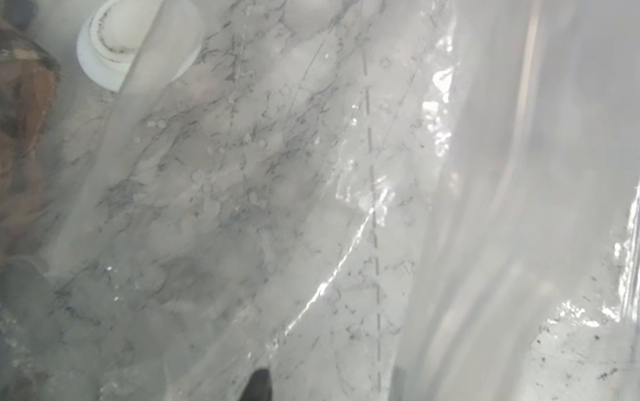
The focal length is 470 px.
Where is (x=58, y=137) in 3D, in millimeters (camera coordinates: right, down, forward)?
(-126, -29, 221)

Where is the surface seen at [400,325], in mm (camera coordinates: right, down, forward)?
(34, 48, 207)

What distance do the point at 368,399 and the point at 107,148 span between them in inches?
6.18

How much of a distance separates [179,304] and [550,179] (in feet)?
0.576

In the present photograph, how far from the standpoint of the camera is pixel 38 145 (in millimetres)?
220

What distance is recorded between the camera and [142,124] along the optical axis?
0.729 ft

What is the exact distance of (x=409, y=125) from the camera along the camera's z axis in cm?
22.1

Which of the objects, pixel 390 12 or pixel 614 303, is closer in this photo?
pixel 614 303

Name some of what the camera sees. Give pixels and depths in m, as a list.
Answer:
- white valve cap (136, 44): 0.228 m

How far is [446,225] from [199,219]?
0.367ft

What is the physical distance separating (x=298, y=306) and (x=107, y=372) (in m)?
0.084

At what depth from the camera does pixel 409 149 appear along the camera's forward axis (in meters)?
0.220

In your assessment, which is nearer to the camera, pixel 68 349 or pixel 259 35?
pixel 68 349

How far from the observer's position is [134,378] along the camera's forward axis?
0.672 feet

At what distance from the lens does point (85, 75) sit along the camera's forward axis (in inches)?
8.87

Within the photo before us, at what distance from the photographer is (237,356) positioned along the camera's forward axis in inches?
8.11

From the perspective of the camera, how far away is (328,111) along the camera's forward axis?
0.732 ft
